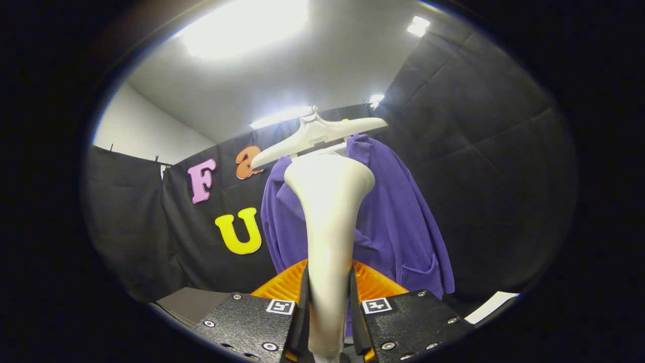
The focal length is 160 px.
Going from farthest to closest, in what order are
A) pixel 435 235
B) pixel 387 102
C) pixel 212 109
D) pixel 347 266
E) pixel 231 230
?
pixel 212 109, pixel 387 102, pixel 231 230, pixel 435 235, pixel 347 266

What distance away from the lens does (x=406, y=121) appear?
82.7 centimetres

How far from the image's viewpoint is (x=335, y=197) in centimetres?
12.1

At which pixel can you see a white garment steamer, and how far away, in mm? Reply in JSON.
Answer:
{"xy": [328, 217], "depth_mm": 116}

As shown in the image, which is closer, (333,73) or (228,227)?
(228,227)

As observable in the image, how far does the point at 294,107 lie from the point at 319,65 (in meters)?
1.035

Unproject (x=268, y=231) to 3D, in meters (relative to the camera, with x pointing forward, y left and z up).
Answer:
(0.310, 0.117, -0.100)

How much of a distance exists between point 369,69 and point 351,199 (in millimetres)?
2666

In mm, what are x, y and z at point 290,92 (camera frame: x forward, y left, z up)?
(2014, 534, 1617)

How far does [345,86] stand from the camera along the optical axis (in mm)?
2163

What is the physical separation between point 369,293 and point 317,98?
112.95 inches

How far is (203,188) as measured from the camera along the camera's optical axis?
2.814 ft

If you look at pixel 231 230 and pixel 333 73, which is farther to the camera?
pixel 333 73

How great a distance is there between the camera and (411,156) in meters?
0.881

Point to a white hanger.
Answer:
(317, 133)

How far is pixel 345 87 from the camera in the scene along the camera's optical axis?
2183 millimetres

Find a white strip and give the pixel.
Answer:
(491,306)

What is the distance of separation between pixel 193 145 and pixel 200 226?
1873 millimetres

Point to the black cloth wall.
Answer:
(484, 162)

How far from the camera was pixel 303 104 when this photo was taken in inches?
95.26

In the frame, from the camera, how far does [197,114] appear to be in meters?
1.587

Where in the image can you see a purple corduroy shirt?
(398,222)
